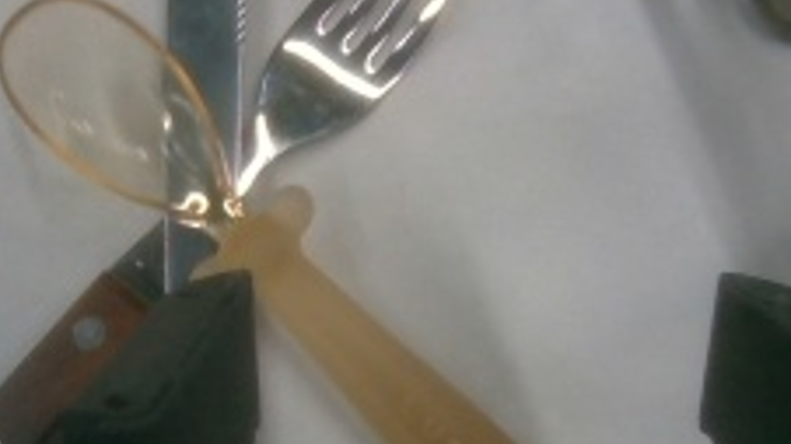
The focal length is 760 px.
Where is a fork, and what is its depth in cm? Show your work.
Pixel: (358, 33)
Opposite edges: (316, 0), (404, 69)
Span in pixels = √((404 - 316)² + (69 - 0)²) = 112 px
Real span ≈ 2.4 cm
Distance = focal length · real span / span in pixels = 760 · 2.4 / 112 = 16.3 cm
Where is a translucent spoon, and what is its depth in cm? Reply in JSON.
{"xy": [99, 92], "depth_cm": 15.4}
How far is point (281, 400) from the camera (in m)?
0.149
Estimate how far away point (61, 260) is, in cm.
14.8
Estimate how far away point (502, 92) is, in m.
0.163
